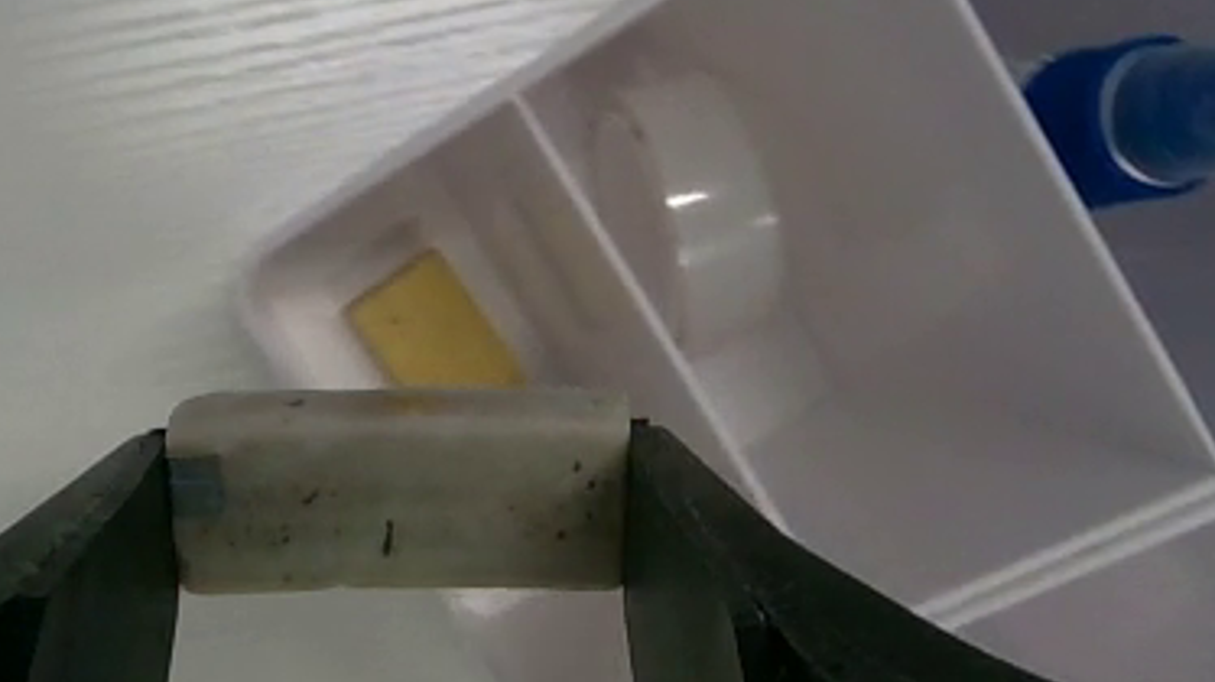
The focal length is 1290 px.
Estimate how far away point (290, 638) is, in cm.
26.4
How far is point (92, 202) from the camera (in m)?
0.254
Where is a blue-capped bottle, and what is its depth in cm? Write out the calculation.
Position in the image: (1190, 108)
Endpoints: (1183, 39), (1210, 179)
Span in the image = √((1210 - 1183)² + (179 - 39)²) = 143 px
True span ≈ 1.8 cm
Depth = focal length · true span / span in the image = 1290 · 1.8 / 143 = 16.2 cm
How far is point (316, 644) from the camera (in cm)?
26.5
